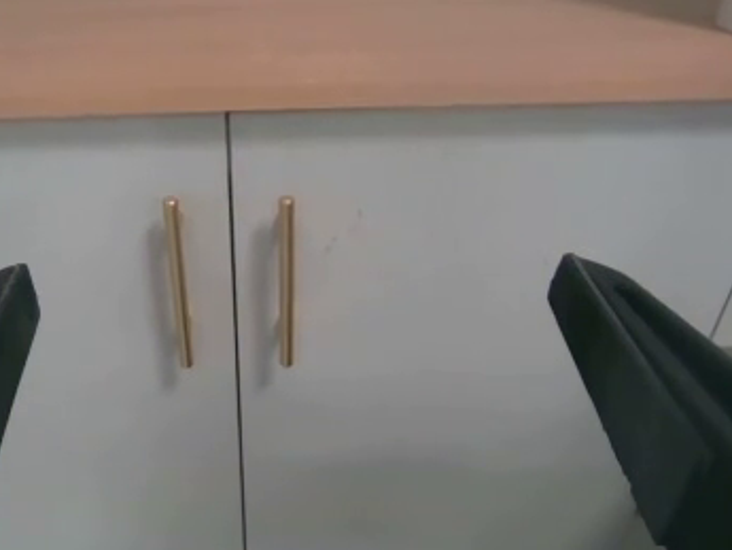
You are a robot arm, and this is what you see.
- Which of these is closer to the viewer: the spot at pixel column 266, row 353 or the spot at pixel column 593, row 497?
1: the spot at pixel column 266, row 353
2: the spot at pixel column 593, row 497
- 1
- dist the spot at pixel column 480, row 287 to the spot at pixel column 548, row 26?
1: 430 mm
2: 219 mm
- 2
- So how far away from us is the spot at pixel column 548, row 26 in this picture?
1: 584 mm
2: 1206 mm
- 1
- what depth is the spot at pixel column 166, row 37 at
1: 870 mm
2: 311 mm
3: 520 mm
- 3
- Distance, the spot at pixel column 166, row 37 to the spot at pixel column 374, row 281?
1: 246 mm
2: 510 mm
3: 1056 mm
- 1
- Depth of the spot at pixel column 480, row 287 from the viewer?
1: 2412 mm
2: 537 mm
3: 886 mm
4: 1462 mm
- 2
